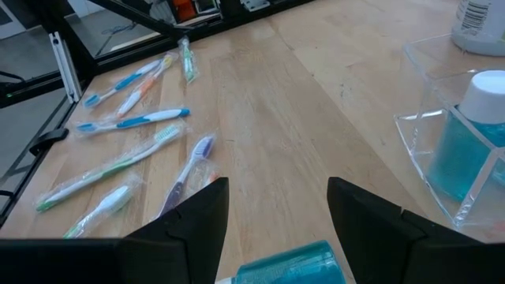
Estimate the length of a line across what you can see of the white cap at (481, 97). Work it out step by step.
True size ~ 2.8 cm
Endpoints: (481, 72), (481, 122)
Size in the image = 122 - 72 = 50 px
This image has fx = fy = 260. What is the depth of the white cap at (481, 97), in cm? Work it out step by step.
Distance from the camera = focal length * true size / size in the image = 260 * 2.8 / 50 = 14.6 cm
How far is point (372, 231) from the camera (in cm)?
7.3
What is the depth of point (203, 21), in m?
0.605
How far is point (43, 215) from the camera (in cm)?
29.2
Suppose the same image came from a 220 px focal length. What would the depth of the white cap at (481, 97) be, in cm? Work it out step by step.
Distance from the camera = focal length * true size / size in the image = 220 * 2.8 / 50 = 12.3 cm
